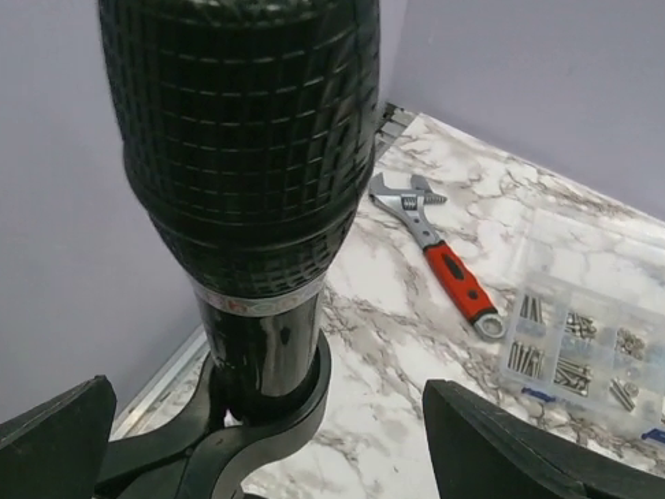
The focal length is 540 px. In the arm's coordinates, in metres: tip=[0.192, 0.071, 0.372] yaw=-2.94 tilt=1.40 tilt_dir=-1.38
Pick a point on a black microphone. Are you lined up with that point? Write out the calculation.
Black microphone: at (244, 90)
Going straight down, the gripper lands at: (272, 393)
Gap right in the picture: about -0.004 m
Gap up in the picture: about 0.004 m
Picture right, in the arm's axes = (cos(yaw), sin(yaw)) = (cos(-2.94), sin(-2.94)) = (-0.980, -0.200)
Picture up, in the arm's axes = (-sin(yaw), cos(yaw)) = (0.200, -0.980)
Move = gap right * picture right + gap up * picture up = -0.004 * (-0.980, -0.200) + 0.004 * (0.200, -0.980) = (0.005, -0.003) m
Target = tip + move = (0.192, 0.071) + (0.005, -0.003) = (0.197, 0.068) m
Distance to move = sqrt(0.005^2 + (-0.003)^2) = 0.006 m
Lined up (within 0.02 m)? 0.006 < 0.02, so yes
